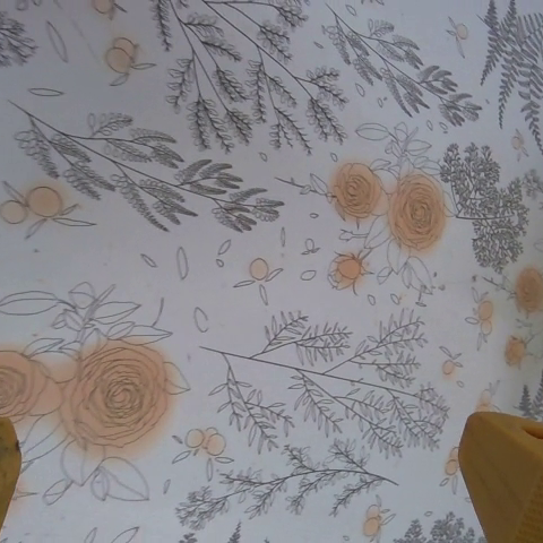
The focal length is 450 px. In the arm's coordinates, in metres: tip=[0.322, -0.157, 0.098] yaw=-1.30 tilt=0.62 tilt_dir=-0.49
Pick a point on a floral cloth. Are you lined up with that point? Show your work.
Floral cloth: at (246, 283)
Going straight down, the gripper lands at: (137, 359)
Offset right in the picture: about 0.047 m
Offset up in the picture: about 0.028 m
Picture right, in the arm's axes = (cos(yaw), sin(yaw)) = (cos(-1.30), sin(-1.30)) = (0.267, -0.964)
Picture up, in the arm's axes = (-sin(yaw), cos(yaw)) = (0.964, 0.267)
Move = offset right * picture right + offset up * picture up = 0.047 * (0.267, -0.964) + 0.028 * (0.964, 0.267) = (0.040, -0.038) m
Target = tip + move = (0.322, -0.157) + (0.040, -0.038) = (0.362, -0.195) m
Length of the move = sqrt(0.040^2 + (-0.038)^2) = 0.055 m
Lined up (within 0.02 m)? 0.055 >= 0.02, so no
